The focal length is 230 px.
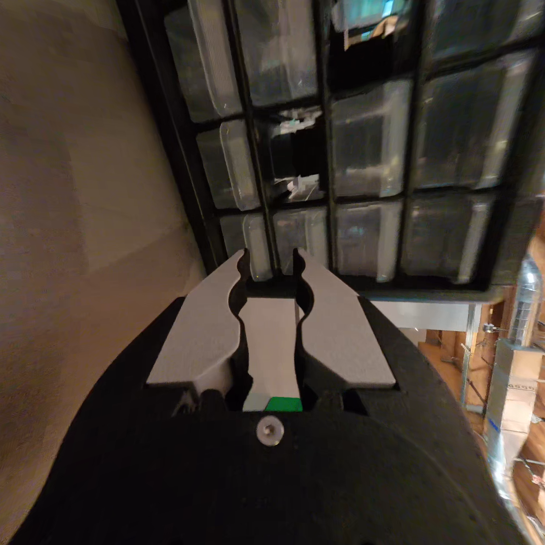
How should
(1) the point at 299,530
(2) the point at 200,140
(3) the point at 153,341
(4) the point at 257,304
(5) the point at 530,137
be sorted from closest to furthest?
1. (1) the point at 299,530
2. (3) the point at 153,341
3. (5) the point at 530,137
4. (2) the point at 200,140
5. (4) the point at 257,304

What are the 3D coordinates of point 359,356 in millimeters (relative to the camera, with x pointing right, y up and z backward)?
(27, -26, -70)

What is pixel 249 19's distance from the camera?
0.12 m

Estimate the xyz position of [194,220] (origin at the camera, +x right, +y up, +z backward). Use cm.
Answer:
(-6.1, 4.0, -17.8)

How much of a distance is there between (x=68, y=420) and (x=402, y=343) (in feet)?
0.47

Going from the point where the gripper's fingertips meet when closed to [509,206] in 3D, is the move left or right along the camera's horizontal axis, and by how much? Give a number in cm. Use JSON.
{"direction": "right", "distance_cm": 12.5}

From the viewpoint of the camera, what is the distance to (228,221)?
183mm

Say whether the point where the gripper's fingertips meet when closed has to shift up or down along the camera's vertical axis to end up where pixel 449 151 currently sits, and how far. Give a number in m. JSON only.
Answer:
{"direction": "up", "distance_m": 0.051}

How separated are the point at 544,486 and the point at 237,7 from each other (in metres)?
4.80

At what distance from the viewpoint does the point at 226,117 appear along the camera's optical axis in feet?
0.48

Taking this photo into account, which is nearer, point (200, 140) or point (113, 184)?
point (113, 184)

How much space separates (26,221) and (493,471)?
5.10 metres

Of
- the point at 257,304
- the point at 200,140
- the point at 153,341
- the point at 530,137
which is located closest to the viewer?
the point at 153,341

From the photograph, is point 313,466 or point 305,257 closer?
point 313,466

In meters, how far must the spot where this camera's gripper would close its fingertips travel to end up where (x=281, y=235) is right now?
0.03

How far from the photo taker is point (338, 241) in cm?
16.6

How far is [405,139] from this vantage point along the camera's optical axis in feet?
0.42

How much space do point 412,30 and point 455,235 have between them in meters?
0.11

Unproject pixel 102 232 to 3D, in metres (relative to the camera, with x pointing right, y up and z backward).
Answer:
(-0.088, 0.021, -0.118)

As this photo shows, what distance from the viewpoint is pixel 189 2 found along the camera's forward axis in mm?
118

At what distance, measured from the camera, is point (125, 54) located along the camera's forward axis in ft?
0.43

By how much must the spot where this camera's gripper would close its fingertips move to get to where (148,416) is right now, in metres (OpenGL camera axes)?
(-0.030, -0.050, 0.097)

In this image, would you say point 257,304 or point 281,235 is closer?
point 281,235

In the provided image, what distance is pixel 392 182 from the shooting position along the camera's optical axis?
137 millimetres

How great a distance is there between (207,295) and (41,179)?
0.279 feet

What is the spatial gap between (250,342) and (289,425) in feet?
0.84

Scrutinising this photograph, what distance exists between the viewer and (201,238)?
183 millimetres
